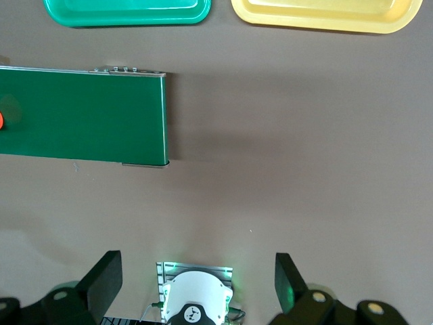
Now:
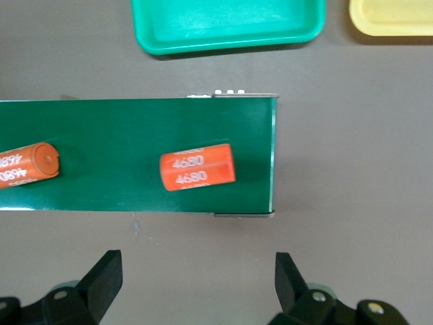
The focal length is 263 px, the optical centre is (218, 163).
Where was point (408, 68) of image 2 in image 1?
[288, 50]
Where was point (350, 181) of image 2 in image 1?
[239, 140]
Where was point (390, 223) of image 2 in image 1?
[270, 173]
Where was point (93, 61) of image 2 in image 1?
[13, 24]
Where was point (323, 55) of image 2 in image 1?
[215, 34]
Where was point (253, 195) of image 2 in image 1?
[150, 151]
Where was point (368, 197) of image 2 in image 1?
[254, 153]
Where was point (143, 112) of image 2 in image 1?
[56, 82]
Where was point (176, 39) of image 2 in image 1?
[85, 10]
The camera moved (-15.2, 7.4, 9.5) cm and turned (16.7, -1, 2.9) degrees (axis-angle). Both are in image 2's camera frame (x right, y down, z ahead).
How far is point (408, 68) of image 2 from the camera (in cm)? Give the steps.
Same point in image 1: (288, 50)
Lens distortion: small
With the camera's turn undone = (288, 50) rotated by (-16.7, 1, -2.9) degrees = (284, 129)
Shift in x = 284 - 408 = -124 px
Pixels from centre = 284 - 218 = 66 px
Depth = (focal length · move right - pixels from centre · move ahead) / shift = (263 · (-15.2) - 66 · 9.5) / (-124) = (-3997.6 - 627) / (-124) = -4624.6 / (-124) = 37.3 cm
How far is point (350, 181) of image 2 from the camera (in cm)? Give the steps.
Same point in image 1: (239, 140)
Lens distortion: small
With the camera's turn undone = (239, 140) rotated by (-16.7, 1, -2.9) degrees = (245, 216)
Shift in x = 245 - 350 = -105 px
Pixels from centre = 245 - 218 = 27 px
Depth = (focal length · move right - pixels from centre · move ahead) / shift = (263 · (-15.2) - 27 · 9.5) / (-105) = (-3997.6 - 256.5) / (-105) = -4254.1 / (-105) = 40.5 cm
